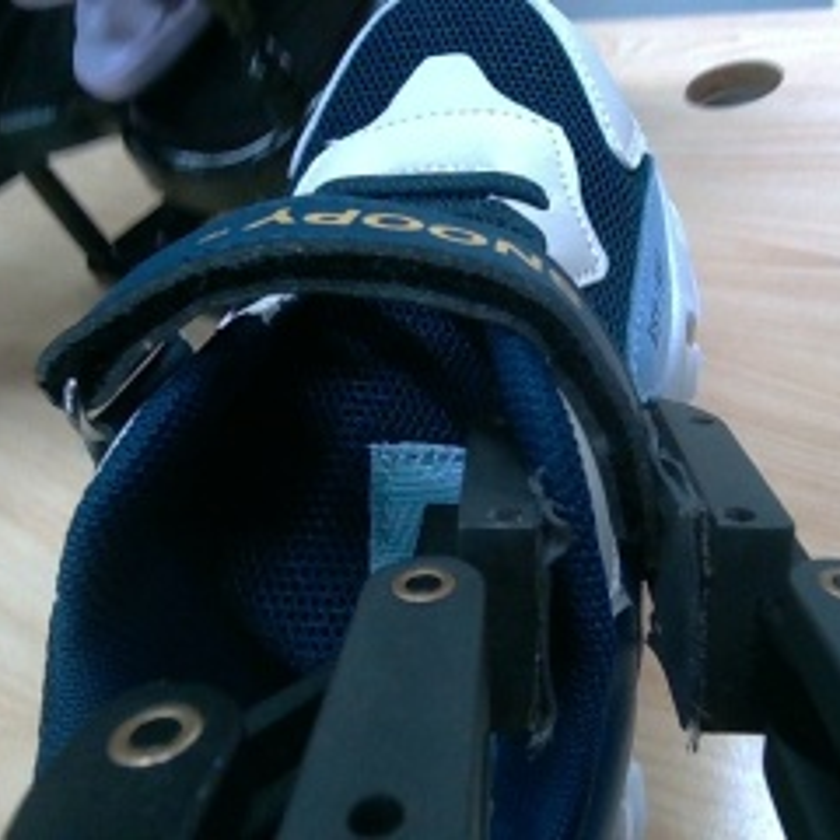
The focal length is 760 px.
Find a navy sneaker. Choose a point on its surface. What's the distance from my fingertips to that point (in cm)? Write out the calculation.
Where the fingertips would meet: pixel (587, 463), depth ≈ 11.2 cm
Navy sneaker: pixel (453, 288), depth ≈ 8.1 cm
Forward = object depth − fingertip depth = 8.1 − 11.2 = -3.1 cm
Right of the fingertips ≈ -1.7 cm
Down from the fingertips ≈ -2.0 cm
Straight-line distance = √(forward² + right² + down²) = √((-3.1)² + (-1.7)² + (-2.0)²) = 4.1 cm
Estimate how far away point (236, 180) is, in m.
0.247
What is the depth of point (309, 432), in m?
0.102
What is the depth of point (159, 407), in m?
0.086
